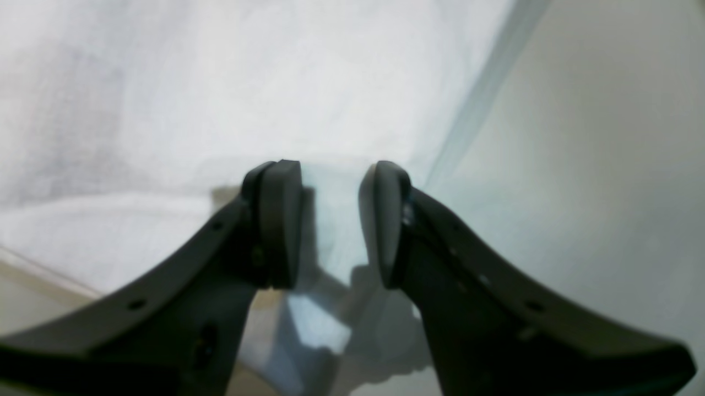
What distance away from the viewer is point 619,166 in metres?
0.134

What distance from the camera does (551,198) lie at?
0.433 feet

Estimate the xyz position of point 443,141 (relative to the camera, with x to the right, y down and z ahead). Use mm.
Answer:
(37, -23, 123)

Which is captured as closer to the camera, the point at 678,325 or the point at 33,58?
the point at 33,58

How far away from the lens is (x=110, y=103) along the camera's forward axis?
0.352 feet

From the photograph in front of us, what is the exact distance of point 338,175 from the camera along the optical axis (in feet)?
0.395

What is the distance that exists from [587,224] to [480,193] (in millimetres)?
55

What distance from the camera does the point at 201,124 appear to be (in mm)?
112

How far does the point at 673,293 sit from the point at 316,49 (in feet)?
0.672

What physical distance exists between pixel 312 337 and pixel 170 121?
10.1 cm

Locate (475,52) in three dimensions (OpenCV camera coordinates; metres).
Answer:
(0.049, -0.059, 0.121)

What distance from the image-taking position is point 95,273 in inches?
4.40

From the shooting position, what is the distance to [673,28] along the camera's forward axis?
0.132 meters

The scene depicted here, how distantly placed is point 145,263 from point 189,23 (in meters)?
0.090

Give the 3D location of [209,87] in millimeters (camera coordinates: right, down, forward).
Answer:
(-53, -41, 111)

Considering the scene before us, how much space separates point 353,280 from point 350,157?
51mm

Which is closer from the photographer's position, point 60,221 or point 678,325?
point 60,221

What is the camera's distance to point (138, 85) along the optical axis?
0.355 ft

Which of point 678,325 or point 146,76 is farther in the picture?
point 678,325

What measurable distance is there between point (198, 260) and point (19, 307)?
100mm

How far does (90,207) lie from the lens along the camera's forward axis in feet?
0.359
